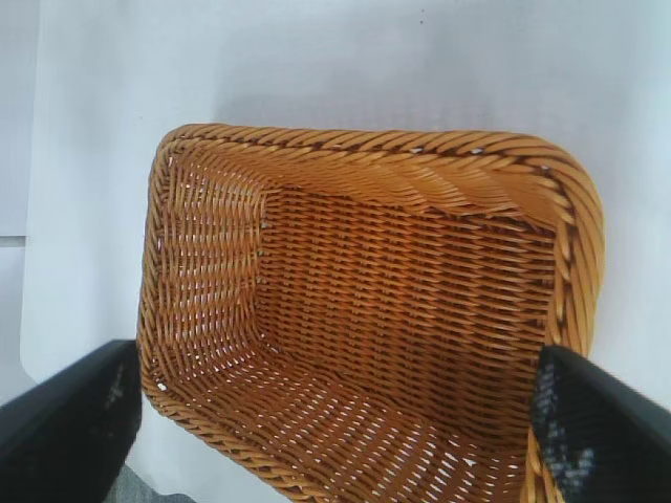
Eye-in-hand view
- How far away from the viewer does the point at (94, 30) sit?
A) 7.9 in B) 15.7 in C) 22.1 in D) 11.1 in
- C) 22.1 in
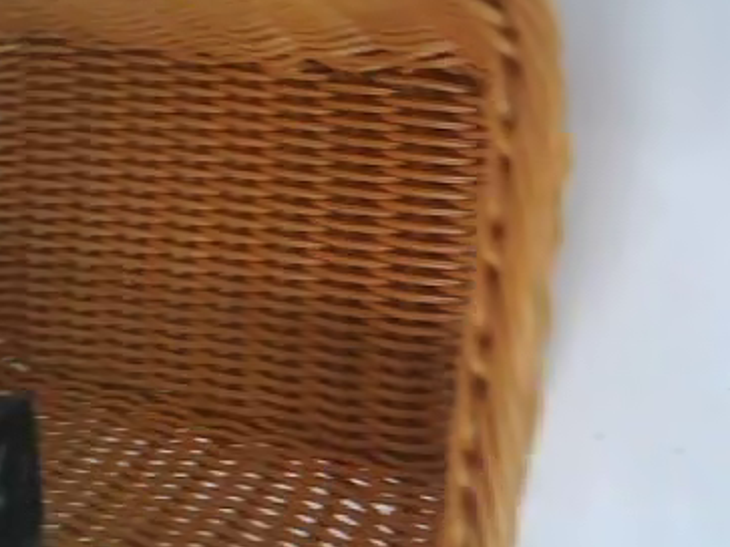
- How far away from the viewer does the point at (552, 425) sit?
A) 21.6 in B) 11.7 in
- B) 11.7 in
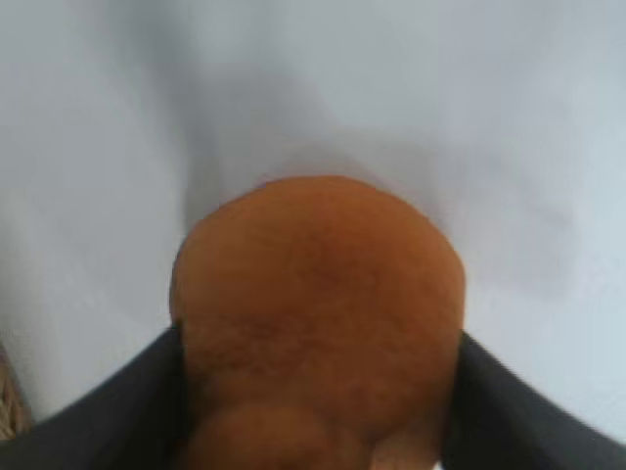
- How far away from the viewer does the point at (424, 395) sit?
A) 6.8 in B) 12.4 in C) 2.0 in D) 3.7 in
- D) 3.7 in
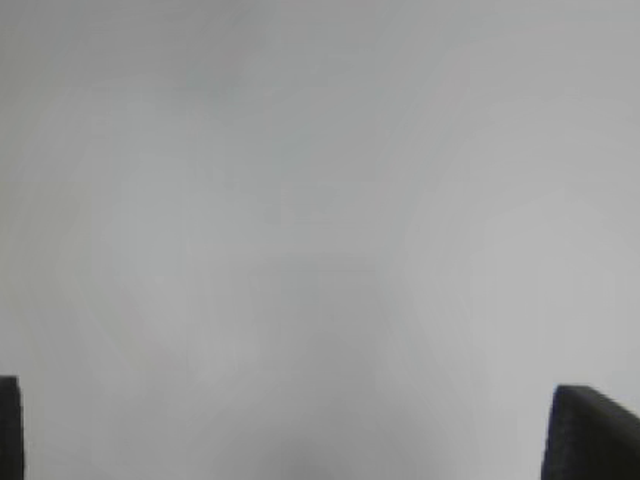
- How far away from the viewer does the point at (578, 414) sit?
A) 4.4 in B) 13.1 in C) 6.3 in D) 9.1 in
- A) 4.4 in
